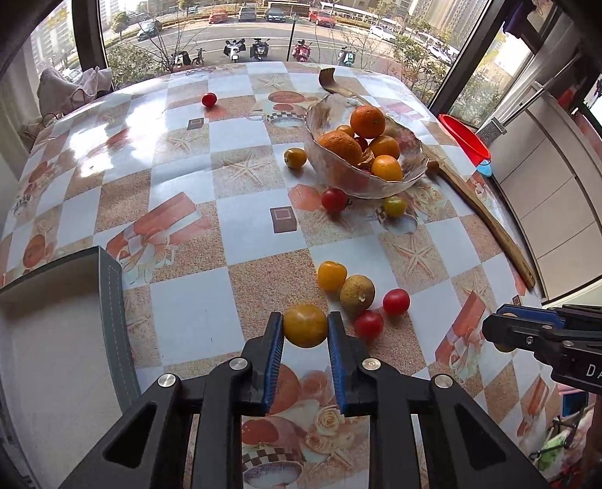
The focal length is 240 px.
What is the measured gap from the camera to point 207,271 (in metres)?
0.168

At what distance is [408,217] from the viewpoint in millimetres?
223

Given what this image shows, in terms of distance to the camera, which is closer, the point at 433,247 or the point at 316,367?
the point at 316,367

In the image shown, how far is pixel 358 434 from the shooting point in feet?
0.420

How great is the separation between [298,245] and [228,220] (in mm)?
62

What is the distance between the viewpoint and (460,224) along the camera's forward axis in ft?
0.776

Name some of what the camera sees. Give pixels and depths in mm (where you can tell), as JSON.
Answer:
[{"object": "red tomato", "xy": [209, 99], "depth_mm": 251}, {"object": "tan fruit", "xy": [357, 294], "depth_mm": 154}, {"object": "small yellow tomato", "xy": [332, 274], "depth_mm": 166}, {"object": "grey box", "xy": [110, 302], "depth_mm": 122}, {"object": "glass bowl", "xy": [412, 175]}]

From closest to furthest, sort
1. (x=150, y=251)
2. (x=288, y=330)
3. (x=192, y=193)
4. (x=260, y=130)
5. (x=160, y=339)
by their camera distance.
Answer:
(x=288, y=330) < (x=160, y=339) < (x=150, y=251) < (x=192, y=193) < (x=260, y=130)

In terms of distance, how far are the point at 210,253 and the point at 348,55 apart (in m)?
3.551

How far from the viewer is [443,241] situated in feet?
0.718

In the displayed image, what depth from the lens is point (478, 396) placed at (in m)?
0.147

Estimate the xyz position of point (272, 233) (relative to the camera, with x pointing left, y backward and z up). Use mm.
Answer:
(23, -190, 9)

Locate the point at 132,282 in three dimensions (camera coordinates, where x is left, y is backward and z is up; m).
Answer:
(0.135, -0.153, -0.028)

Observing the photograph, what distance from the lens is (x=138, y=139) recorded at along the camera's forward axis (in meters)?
0.221

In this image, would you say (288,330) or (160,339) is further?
(160,339)

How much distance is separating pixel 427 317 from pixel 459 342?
0.046 m

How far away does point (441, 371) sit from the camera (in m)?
0.157

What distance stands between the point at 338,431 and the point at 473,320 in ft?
0.546
